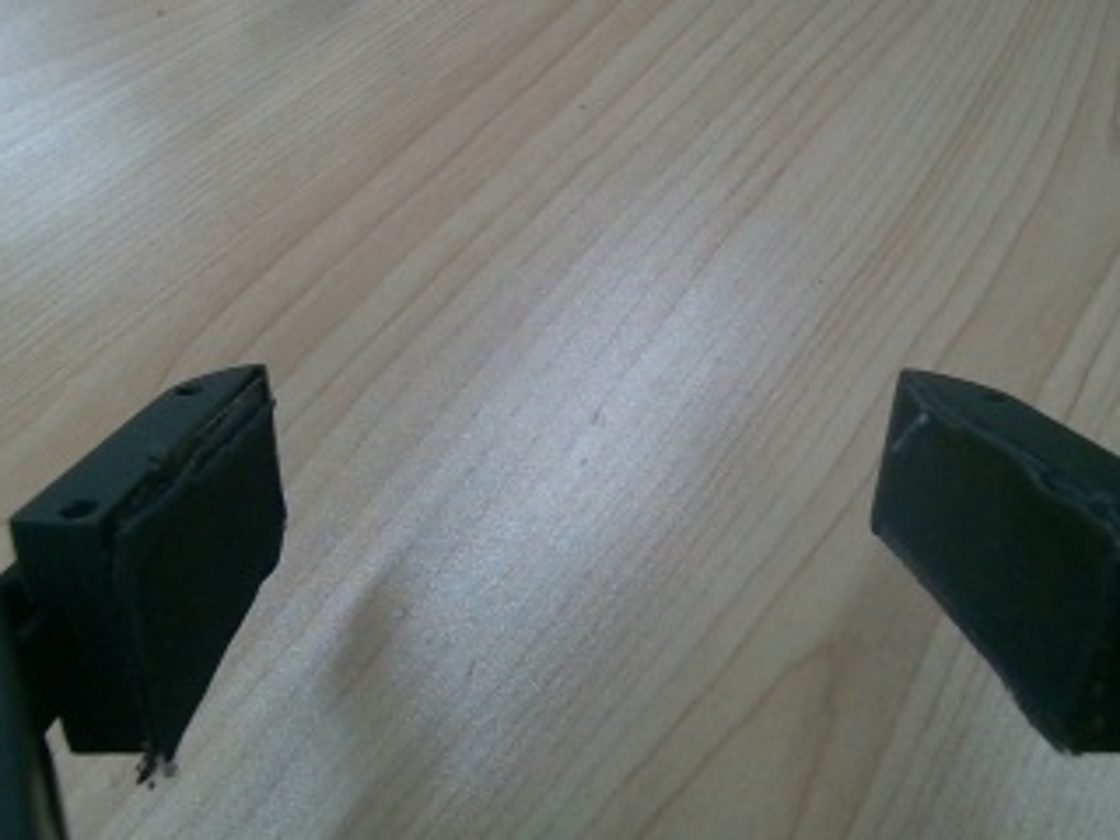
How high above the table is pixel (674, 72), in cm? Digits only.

0.0

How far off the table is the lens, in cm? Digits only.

12.6

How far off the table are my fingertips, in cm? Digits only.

2.6

